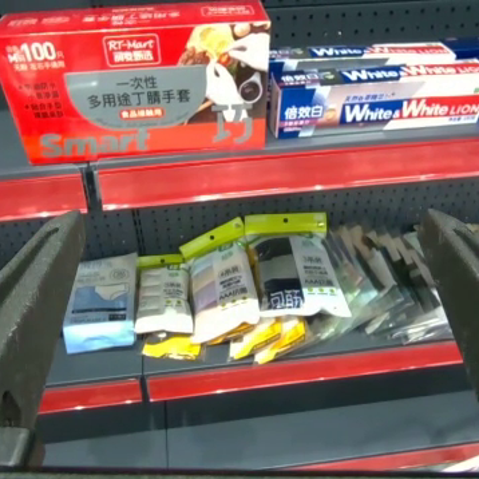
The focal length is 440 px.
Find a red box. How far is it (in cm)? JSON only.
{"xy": [129, 60], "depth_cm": 37.1}
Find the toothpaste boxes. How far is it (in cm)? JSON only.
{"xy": [392, 109], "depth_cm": 43.9}
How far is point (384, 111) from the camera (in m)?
0.440
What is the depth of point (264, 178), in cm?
43.2
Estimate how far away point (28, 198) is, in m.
0.427
